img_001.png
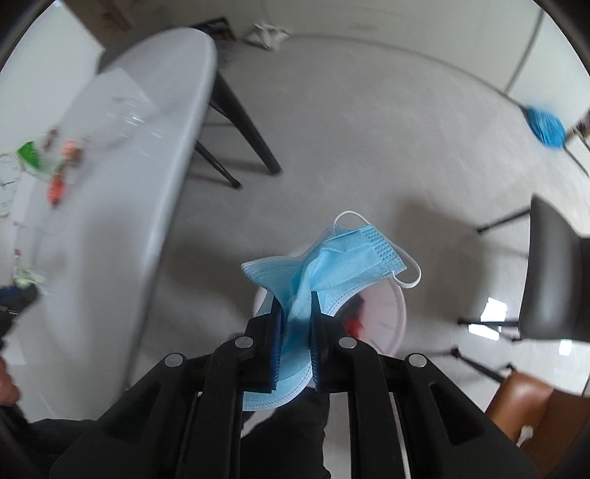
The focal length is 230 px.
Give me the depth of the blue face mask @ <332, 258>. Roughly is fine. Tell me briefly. The blue face mask @ <332, 258> sits about 13 centimetres away.
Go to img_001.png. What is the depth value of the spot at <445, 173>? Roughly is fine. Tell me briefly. 88 centimetres or so.
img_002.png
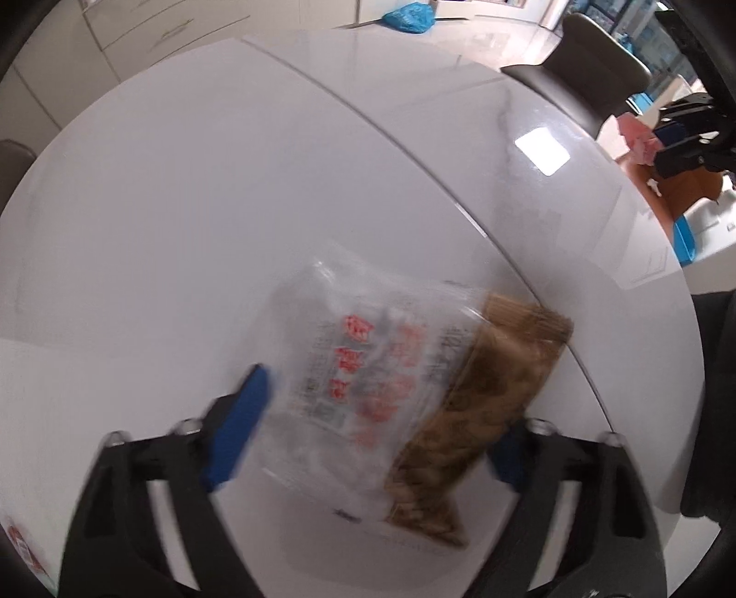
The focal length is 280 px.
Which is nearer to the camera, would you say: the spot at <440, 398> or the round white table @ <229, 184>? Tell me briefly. It looks like the spot at <440, 398> is nearer.
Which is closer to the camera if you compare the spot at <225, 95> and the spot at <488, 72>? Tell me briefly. I'd say the spot at <225, 95>.
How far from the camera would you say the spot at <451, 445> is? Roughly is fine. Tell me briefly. That's 8 centimetres.
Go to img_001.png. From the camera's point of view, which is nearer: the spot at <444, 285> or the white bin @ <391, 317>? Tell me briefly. The white bin @ <391, 317> is closer.
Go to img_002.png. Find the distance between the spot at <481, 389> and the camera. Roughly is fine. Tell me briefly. The camera is 8 centimetres from the spot at <481, 389>.
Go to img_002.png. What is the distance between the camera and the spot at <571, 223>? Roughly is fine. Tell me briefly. Estimated at 14 centimetres.
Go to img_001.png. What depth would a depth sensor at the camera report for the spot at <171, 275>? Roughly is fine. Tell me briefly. Maybe 100 centimetres.
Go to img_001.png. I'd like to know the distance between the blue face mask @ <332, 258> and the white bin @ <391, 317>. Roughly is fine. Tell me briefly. About 31 centimetres.
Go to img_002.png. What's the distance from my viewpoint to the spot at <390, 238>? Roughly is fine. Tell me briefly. 13 centimetres from the camera.
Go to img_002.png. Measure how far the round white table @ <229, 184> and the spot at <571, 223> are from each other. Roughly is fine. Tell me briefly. Just about 21 centimetres.
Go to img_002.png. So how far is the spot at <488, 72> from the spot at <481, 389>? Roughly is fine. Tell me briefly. Estimated: 27 centimetres.
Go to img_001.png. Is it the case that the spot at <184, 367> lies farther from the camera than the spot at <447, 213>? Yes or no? no
